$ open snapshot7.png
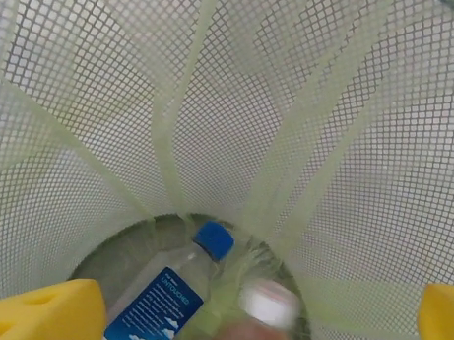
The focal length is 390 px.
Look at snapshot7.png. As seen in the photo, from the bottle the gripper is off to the right.
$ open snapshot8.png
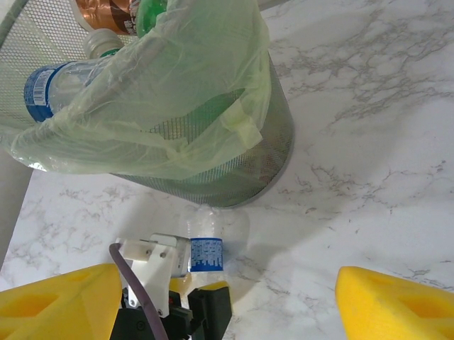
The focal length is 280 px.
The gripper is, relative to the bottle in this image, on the right.
